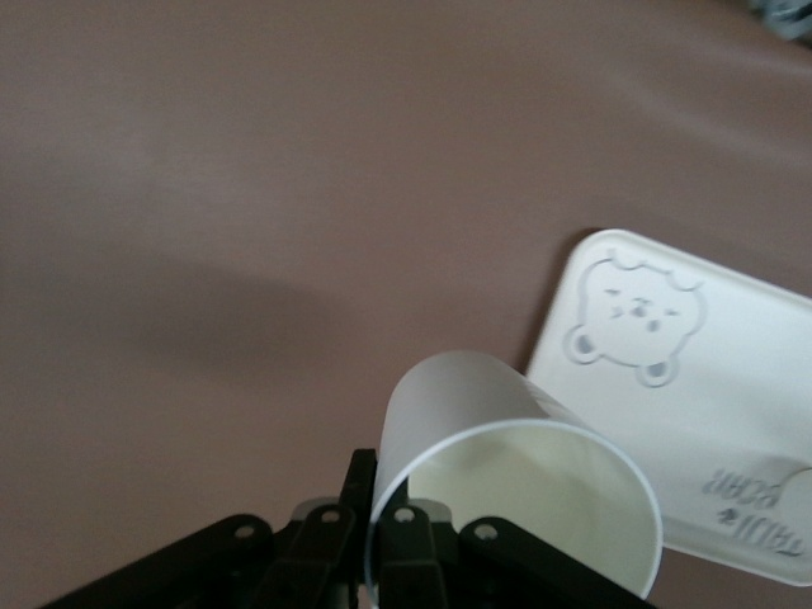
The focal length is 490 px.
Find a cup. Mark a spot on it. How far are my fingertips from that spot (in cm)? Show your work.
Where the fingertips would meet: pixel (379, 495), depth ~ 16.4 cm
Cup: pixel (484, 444), depth ~ 21.0 cm
Ahead = object depth - fingertip depth = 21.0 - 16.4 = 4.6 cm
Right of the fingertips ~ 4.2 cm
Down from the fingertips ~ -0.5 cm
Total distance = sqrt(ahead**2 + right**2 + down**2) = sqrt(4.6**2 + 4.2**2 + (-0.5)**2) = 6.2 cm
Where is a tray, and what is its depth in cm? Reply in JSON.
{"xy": [678, 354], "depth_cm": 38.0}
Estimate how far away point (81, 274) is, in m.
0.346
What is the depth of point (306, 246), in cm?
35.4
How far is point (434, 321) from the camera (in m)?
0.367
